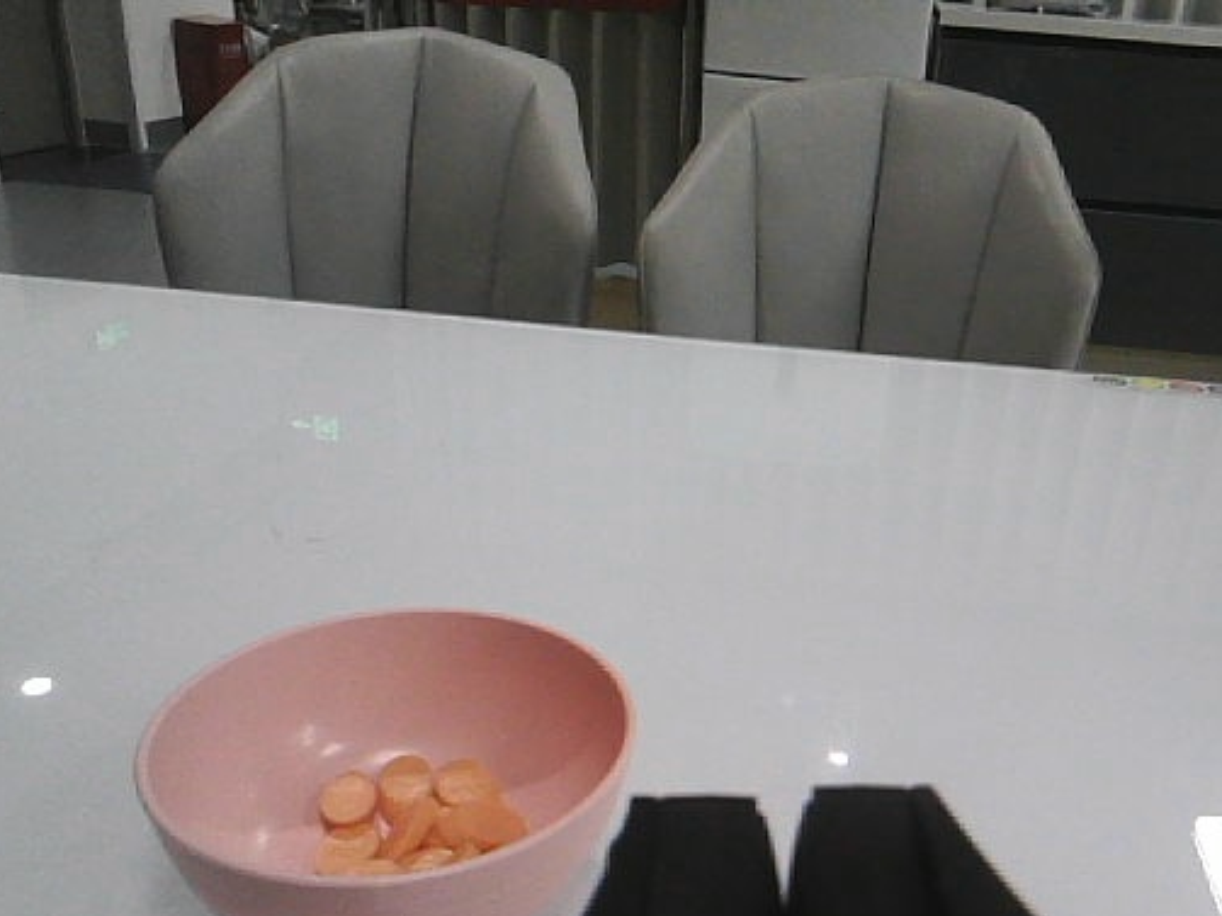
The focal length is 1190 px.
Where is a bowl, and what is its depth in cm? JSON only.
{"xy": [317, 703], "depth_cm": 38.0}
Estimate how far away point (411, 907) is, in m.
0.291
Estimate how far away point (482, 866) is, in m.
0.294
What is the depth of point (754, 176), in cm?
130.3
